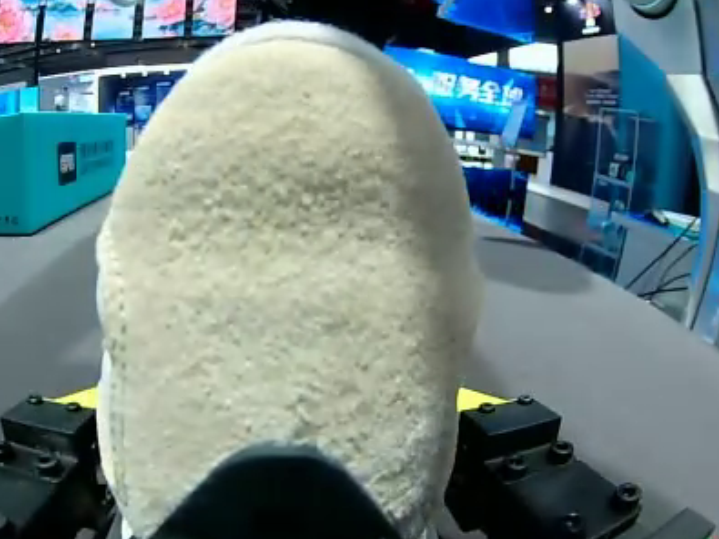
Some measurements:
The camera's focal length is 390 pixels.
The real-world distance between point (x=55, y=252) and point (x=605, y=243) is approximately 101.5 inches.
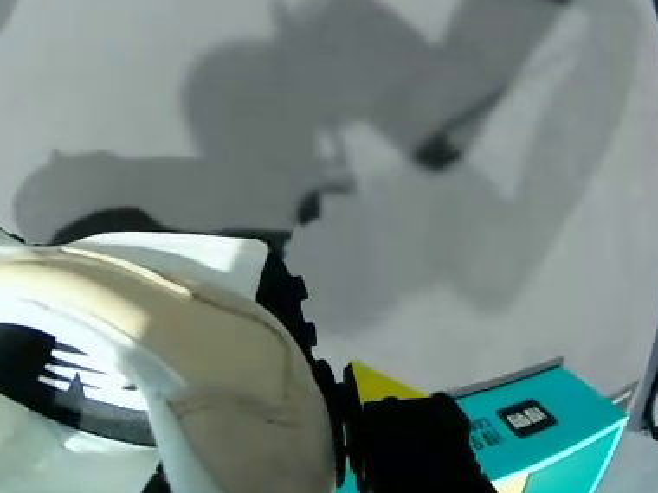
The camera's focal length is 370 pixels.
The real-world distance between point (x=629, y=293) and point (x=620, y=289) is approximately 1.1 inches.
